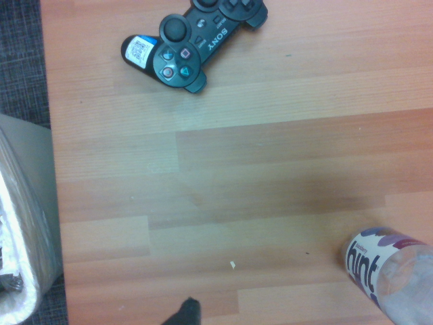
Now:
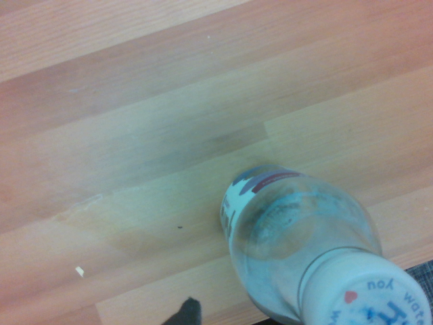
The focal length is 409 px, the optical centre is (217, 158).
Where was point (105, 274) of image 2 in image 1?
[249, 271]
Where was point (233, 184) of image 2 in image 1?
[363, 235]
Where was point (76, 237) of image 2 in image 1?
[236, 241]
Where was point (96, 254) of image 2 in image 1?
[246, 256]
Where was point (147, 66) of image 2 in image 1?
[312, 138]
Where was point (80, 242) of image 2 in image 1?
[238, 245]
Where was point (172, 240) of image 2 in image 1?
[299, 261]
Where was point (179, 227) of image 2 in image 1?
[307, 253]
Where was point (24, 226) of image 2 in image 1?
[205, 224]
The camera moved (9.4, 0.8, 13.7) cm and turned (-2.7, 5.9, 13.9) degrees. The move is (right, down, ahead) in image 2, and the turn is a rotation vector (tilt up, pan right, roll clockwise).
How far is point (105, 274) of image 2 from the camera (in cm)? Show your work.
In image 1: (249, 271)
Lens distortion: small
Without the rotation = (249, 271) rotated by (2.7, -5.9, -13.9) degrees = (231, 244)
Shift in x = 231 - 105 = 126 px
Pixels from centre = 231 - 217 = 14 px
Depth = (focal length * move right - pixels from centre * move ahead) / shift = (409 * 9.4 - 14 * 13.7) / 126 = (3844.6 - 191.8) / 126 = 3652.8 / 126 = 29.0 cm
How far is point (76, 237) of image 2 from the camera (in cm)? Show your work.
In image 1: (236, 241)
Lens distortion: small
Without the rotation = (236, 241) rotated by (2.7, -5.9, -13.9) degrees = (211, 219)
Shift in x = 211 - 76 = 135 px
Pixels from centre = 211 - 217 = -6 px
Depth = (focal length * move right - pixels from centre * move ahead) / shift = (409 * 9.4 - (-6) * 13.7) / 135 = (3844.6 - (-82.2)) / 135 = 3926.8 / 135 = 29.1 cm
